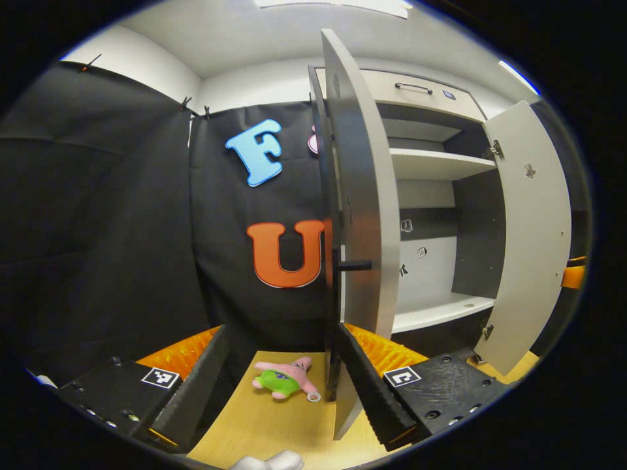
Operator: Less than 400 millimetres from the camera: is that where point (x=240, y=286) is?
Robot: No
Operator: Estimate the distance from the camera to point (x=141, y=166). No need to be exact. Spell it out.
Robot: Four hundred seventy-one millimetres
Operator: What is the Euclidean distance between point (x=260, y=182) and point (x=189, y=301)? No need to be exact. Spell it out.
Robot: Five hundred eighty-seven millimetres
